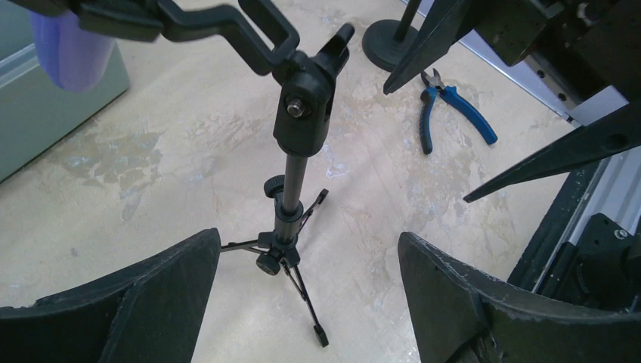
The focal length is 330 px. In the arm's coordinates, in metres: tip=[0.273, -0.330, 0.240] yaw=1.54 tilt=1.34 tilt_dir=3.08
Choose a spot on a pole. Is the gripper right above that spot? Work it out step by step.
Pole: at (291, 197)
Where the gripper would land: (287, 306)
Gap right in the picture ≈ -0.008 m
Gap up in the picture ≈ 0.036 m
Picture right, in the arm's axes = (cos(yaw), sin(yaw)) = (cos(1.54), sin(1.54)) = (0.031, 1.000)
Picture up, in the arm's axes = (-sin(yaw), cos(yaw)) = (-1.000, 0.031)
Move = gap right · picture right + gap up · picture up = -0.008 · (0.031, 1.000) + 0.036 · (-1.000, 0.031) = (-0.036, -0.007) m
Goal = tip + move = (0.273, -0.330) + (-0.036, -0.007) = (0.237, -0.337) m
Distance to move = √((-0.036)² + (-0.007)²) = 0.037 m
Lined up (within 0.02 m)? 0.037 ≥ 0.02, so no
